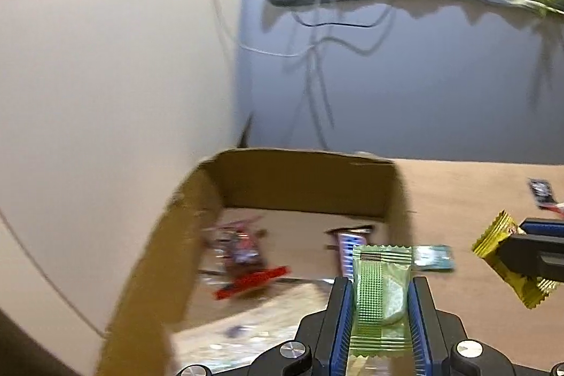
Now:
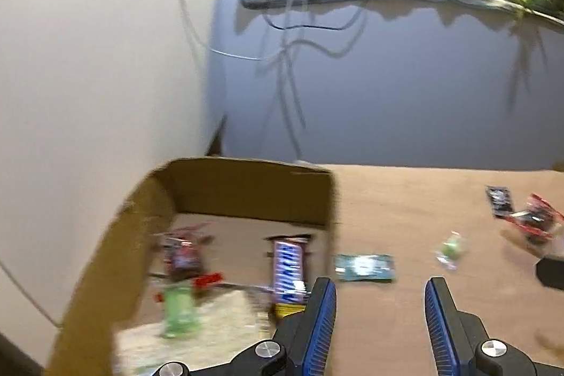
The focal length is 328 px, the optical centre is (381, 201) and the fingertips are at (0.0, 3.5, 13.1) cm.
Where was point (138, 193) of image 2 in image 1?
[187, 185]
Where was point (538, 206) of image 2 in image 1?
out of view
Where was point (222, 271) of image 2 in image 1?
[286, 264]
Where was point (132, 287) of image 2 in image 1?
[183, 285]
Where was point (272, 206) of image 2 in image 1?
[328, 199]
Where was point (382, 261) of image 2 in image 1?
[441, 251]
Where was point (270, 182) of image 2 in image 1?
[327, 173]
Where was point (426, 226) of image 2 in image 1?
[477, 217]
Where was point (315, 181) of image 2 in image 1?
[376, 172]
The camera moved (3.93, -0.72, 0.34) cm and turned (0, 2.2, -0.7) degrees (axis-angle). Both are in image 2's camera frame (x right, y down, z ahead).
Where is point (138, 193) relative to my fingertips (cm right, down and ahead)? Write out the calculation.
Same point in image 1: (187, 185)
Lens distortion: too large to triangulate
Depth by eye ≈ 21.2 cm
Right of the camera ≈ -19.6 cm
Down from the camera ≈ -0.7 cm
Offset = (right, down, depth) - fingertips = (-19.6, -0.7, 21.2) - (0.0, 3.5, 13.1) = (-19.6, -4.2, 8.1) cm
Between the fingers? no
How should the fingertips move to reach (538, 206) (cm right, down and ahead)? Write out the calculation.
Same point in image 1: out of view, so can't triangulate
Depth by eye ≈ 32.2 cm
Right of the camera ≈ 16.8 cm
Down from the camera ≈ 0.5 cm
Offset = (right, down, depth) - fingertips = (16.8, 0.5, 32.2) - (0.0, 3.5, 13.1) = (16.8, -3.0, 19.1) cm
Between the fingers? no
